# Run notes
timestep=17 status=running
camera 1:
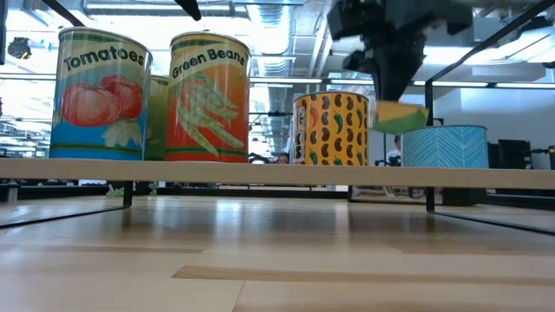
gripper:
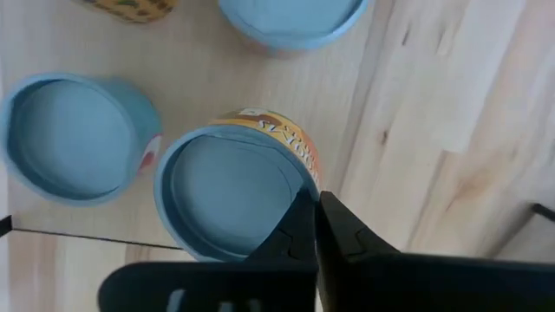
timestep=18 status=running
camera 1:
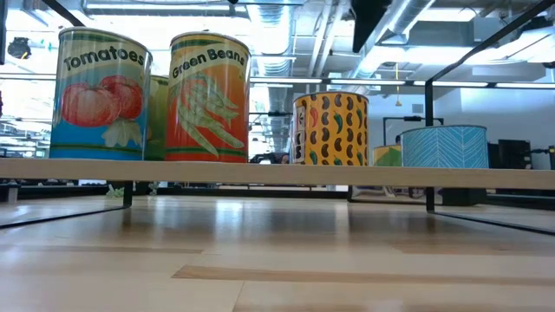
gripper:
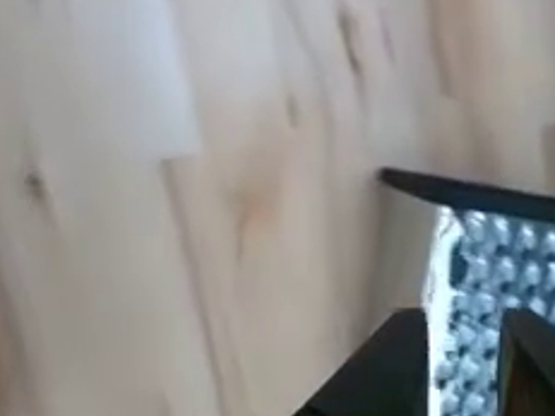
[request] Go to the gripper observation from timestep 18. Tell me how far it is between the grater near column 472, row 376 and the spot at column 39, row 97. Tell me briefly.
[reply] Just about 226 millimeters.
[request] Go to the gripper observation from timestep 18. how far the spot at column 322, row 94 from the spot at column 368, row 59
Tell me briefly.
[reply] roughly 30 millimeters
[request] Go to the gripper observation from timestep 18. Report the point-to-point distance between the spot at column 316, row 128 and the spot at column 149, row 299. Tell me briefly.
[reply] 113 millimeters or so.
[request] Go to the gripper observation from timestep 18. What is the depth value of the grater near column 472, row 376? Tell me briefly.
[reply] Estimated at 345 millimeters.
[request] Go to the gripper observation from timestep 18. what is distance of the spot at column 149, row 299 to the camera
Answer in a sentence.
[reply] I'd estimate 377 millimeters.
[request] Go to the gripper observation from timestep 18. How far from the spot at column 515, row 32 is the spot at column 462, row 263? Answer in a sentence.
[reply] I'd say 148 millimeters.
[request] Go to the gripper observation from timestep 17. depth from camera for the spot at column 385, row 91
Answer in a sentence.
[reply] It's 223 millimeters away.
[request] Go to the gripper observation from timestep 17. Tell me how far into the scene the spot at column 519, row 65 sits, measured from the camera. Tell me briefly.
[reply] Roughly 226 millimeters.
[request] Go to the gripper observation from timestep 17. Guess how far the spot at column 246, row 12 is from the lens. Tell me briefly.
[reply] Maybe 112 millimeters.
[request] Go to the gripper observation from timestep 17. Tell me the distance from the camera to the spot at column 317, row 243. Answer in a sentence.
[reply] The camera is 87 millimeters from the spot at column 317, row 243.
